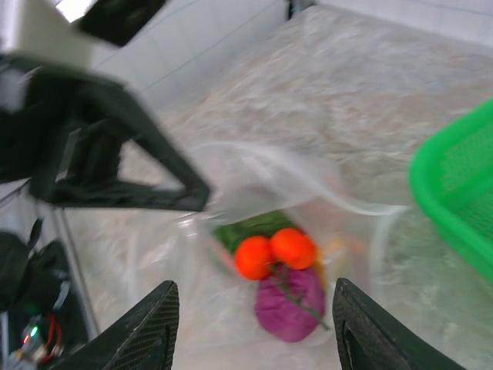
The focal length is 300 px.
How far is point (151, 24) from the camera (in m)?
0.603
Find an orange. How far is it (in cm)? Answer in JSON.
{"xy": [293, 248], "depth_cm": 26.7}
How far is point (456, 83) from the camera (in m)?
0.458
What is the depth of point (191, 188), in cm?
15.7
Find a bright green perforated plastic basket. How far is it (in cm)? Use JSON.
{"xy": [451, 177], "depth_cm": 33.2}
